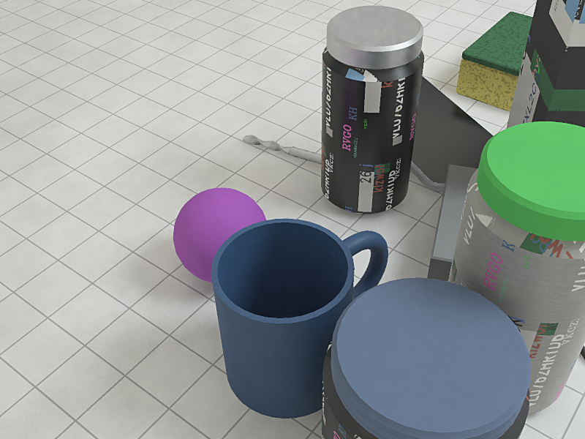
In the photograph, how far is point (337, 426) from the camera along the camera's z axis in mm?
259

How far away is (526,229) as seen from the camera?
25.6 cm

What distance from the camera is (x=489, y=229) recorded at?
0.268 metres

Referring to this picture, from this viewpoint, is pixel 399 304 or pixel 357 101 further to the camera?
pixel 357 101

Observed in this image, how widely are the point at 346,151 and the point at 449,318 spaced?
6.88 inches

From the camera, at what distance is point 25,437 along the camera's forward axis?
13.25 inches

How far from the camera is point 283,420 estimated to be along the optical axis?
0.340 metres

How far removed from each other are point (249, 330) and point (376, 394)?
0.248 feet

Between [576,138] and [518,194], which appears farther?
[576,138]

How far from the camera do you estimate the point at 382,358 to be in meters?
0.254

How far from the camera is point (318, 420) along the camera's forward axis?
1.115 ft

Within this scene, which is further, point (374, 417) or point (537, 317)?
point (537, 317)

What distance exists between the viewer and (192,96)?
1.886 ft

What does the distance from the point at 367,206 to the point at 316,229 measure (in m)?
0.119

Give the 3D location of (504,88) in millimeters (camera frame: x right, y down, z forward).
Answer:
(174, -107, 534)

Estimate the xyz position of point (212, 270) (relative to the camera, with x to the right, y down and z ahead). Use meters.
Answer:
(-0.038, 0.024, 0.312)

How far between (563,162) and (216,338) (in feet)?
0.699
